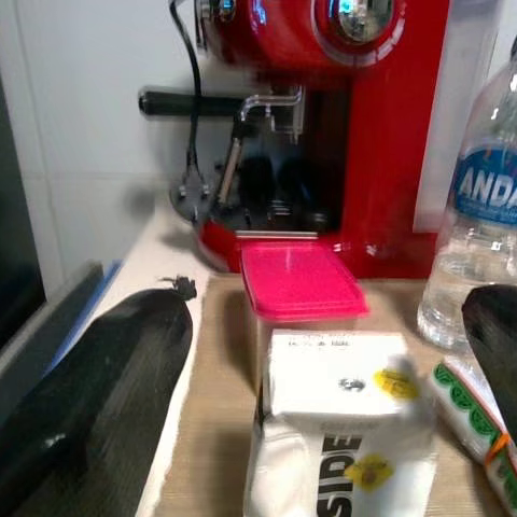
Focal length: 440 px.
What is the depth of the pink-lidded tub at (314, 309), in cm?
23.9
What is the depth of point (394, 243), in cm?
40.3
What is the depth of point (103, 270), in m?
0.612
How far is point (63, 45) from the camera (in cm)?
50.5
